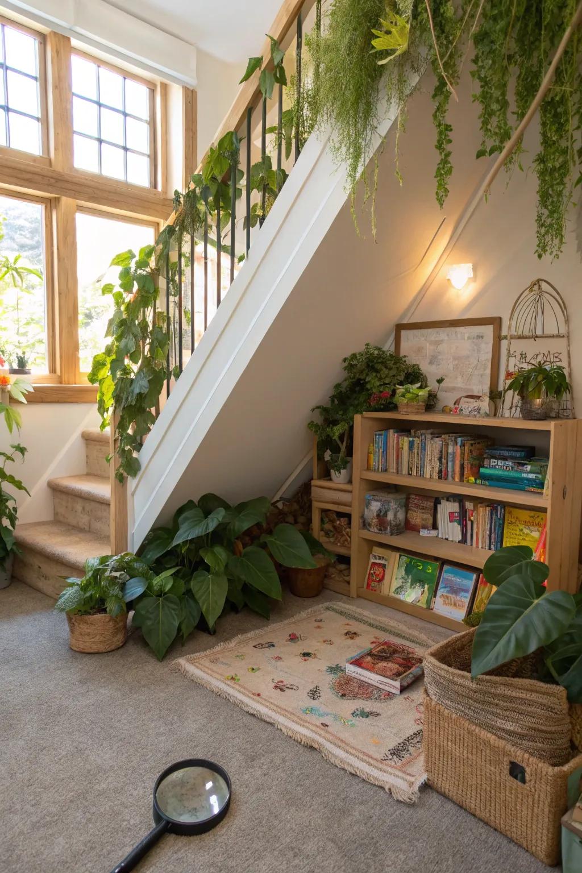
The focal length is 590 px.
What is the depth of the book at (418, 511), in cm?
305.1
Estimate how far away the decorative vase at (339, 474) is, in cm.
314.8
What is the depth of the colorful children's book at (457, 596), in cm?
273.6
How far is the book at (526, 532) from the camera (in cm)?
258.2
